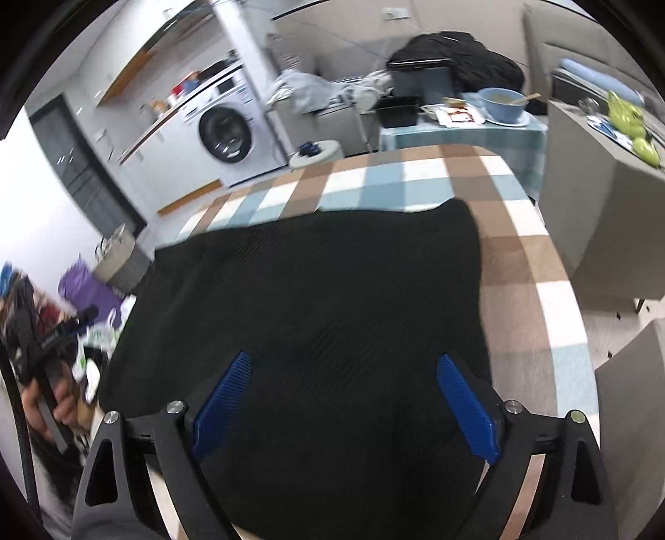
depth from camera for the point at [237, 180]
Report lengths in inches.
~79.6 inches
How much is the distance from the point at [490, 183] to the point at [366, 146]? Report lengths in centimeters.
~136.3 centimeters
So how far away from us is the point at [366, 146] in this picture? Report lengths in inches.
~56.5 inches
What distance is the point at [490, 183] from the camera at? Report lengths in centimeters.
~29.2 centimeters
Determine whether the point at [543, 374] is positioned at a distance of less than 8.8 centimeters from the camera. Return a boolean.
False
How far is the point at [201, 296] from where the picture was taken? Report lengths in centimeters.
~31.0 centimeters
